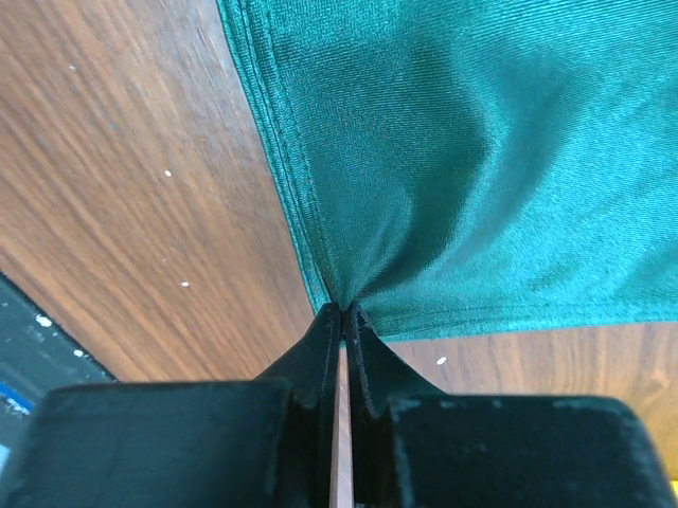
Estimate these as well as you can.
the surface at (x=234, y=254) depth value ... 15 centimetres
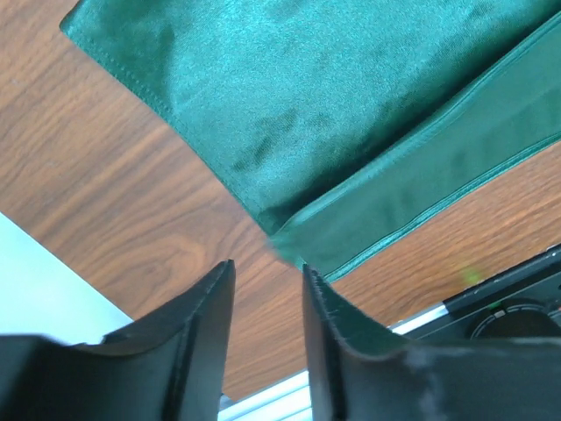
the surface at (x=337, y=297) depth value ... 10 centimetres
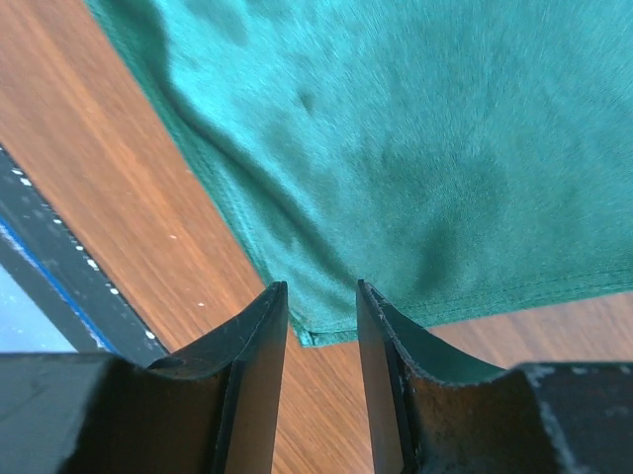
the surface at (x=19, y=169) depth value ... 25 centimetres
